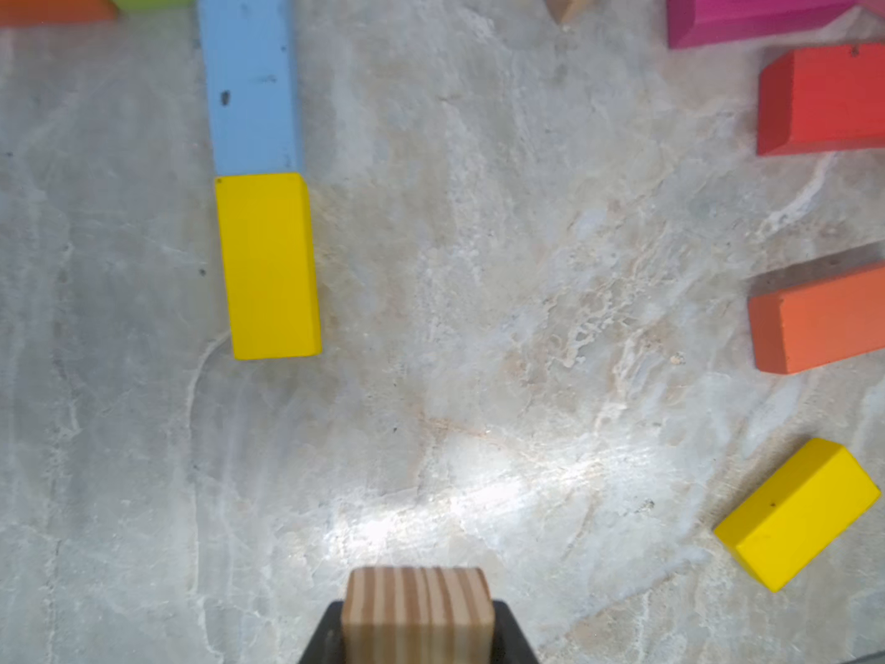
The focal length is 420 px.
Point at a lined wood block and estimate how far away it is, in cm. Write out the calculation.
Location: (416, 621)
Edge pixels: (345, 657), (490, 657)
Size in the image = 490 - 345 = 145 px
Actual size: about 2.7 cm
Depth = focal length * actual size / size in the image = 420 * 2.7 / 145 = 7.8 cm
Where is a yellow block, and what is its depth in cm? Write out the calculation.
Location: (819, 491)
Edge pixels: (741, 563), (855, 459)
Size in the image = sqrt((855 - 741)^2 + (563 - 459)^2) = 154 px
Actual size: about 6.0 cm
Depth = focal length * actual size / size in the image = 420 * 6.0 / 154 = 16.4 cm
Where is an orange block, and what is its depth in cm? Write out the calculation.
Location: (819, 322)
Edge pixels: (833, 277), (855, 355)
Size in the image = sqrt((855 - 833)^2 + (355 - 277)^2) = 81 px
Actual size: about 3.0 cm
Depth = focal length * actual size / size in the image = 420 * 3.0 / 81 = 15.6 cm
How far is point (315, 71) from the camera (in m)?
0.156
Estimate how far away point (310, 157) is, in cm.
16.0
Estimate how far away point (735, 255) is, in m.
0.170
